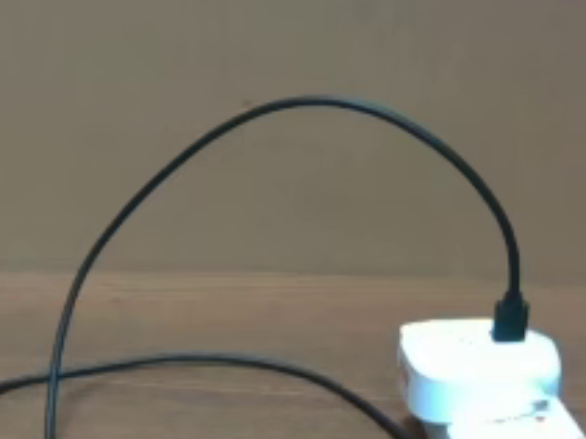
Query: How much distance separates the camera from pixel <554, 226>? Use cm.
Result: 62.9
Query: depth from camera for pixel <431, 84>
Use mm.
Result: 593
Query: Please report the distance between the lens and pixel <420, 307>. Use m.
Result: 0.588
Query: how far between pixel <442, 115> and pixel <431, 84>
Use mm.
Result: 21
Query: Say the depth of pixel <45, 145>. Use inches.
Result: 23.2
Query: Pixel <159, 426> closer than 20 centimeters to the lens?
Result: No.
